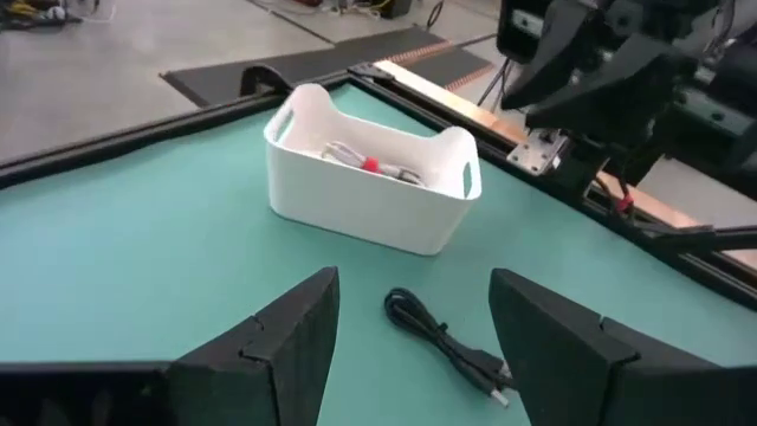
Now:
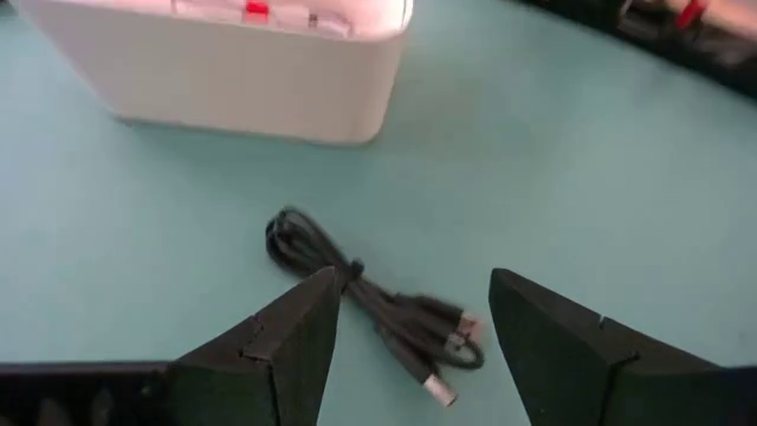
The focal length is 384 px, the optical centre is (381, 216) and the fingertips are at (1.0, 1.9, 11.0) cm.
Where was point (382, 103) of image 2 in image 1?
[449, 234]
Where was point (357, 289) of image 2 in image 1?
[444, 339]
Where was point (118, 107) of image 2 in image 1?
[285, 209]
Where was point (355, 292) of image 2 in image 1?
[443, 340]
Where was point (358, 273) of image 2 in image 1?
[444, 330]
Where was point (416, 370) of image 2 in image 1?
[484, 386]
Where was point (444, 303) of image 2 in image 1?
[497, 353]
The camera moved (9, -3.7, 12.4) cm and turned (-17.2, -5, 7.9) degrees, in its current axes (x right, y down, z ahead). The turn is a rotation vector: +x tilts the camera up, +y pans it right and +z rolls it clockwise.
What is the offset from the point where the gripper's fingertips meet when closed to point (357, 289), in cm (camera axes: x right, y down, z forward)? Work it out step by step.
Match in image 1: (444, 339)
Lens distortion: small
Without the rotation = (444, 339) rotated by (17.2, 5, -7.9) degrees = (484, 209)
Parallax in x = 484 - 357 = 127 px
Pixels from centre = 484 - 381 = 103 px
Depth = (focal length × move right - pixels from centre × move ahead) / parallax = (384 × 9 - 103 × 12.4) / 127 = (3456 - 1277.2) / 127 = 2178.8 / 127 = 17.2 cm
Right of the camera = (x - centre x) × depth / focal length = (357 - 381) × 17.2 / 384 = -1.1 cm
Down from the camera = (y - centre y) × depth / focal length = (289 - 216) × 17.2 / 384 = 3.3 cm
Offset = (right, down, depth) - fingertips = (-1.1, 3.3, 17.2) - (1.0, 1.9, 11.0) = (-2.1, 1.4, 6.2) cm
Would the fingertips close on that exact spot? no
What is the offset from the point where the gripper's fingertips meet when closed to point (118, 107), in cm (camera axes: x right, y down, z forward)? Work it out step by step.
Match in image 1: (285, 209)
Lens distortion: small
Without the rotation = (285, 209) rotated by (17.2, 5, -7.9) degrees = (308, 103)
Parallax in x = 308 - 118 = 190 px
Pixels from centre = 308 - 381 = -73 px
Depth = (focal length × move right - pixels from centre × move ahead) / parallax = (384 × 9 - (-73) × 12.4) / 190 = (3456 - (-905.2)) / 190 = 4361.2 / 190 = 23.0 cm
Right of the camera ≈ -16.0 cm
Down from the camera ≈ -6.6 cm
Offset = (right, down, depth) - fingertips = (-16.0, -6.6, 23.0) - (1.0, 1.9, 11.0) = (-17.0, -8.5, 12.0) cm
Would the fingertips close on that exact spot? no
